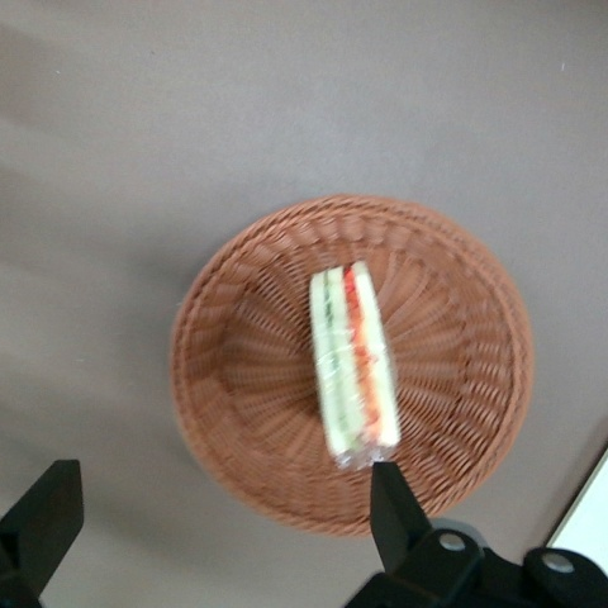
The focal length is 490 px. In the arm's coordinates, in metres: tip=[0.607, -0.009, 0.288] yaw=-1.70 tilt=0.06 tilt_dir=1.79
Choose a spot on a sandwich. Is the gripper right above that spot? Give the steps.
Sandwich: at (354, 361)
Where the gripper would land: (269, 312)
Error right in the picture ≈ 0.064 m
Error up in the picture ≈ -0.022 m
Picture right, in the arm's axes = (cos(yaw), sin(yaw)) = (cos(-1.70), sin(-1.70)) = (-0.129, -0.992)
Picture up, in the arm's axes = (-sin(yaw), cos(yaw)) = (0.992, -0.129)
Move = error right × picture right + error up × picture up = 0.064 × (-0.129, -0.992) + (-0.022) × (0.992, -0.129) = (-0.030, -0.061) m
New position = tip + move = (0.607, -0.009) + (-0.030, -0.061) = (0.577, -0.070) m
Distance to move = √((-0.030)² + (-0.061)²) = 0.068 m
Lined up (within 0.02 m)? 0.068 ≥ 0.02, so no
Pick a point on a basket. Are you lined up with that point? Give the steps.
Basket: at (237, 419)
Where the gripper would land: (269, 312)
Error right in the picture ≈ -0.031 m
Error up in the picture ≈ -0.102 m
Picture right, in the arm's axes = (cos(yaw), sin(yaw)) = (cos(-1.70), sin(-1.70)) = (-0.129, -0.992)
Picture up, in the arm's axes = (-sin(yaw), cos(yaw)) = (0.992, -0.129)
Move = error right × picture right + error up × picture up = -0.031 × (-0.129, -0.992) + (-0.102) × (0.992, -0.129) = (-0.097, 0.044) m
New position = tip + move = (0.607, -0.009) + (-0.097, 0.044) = (0.510, 0.035) m
Distance to move = √((-0.097)² + 0.044²) = 0.107 m
Lined up (within 0.02 m)? 0.107 ≥ 0.02, so no
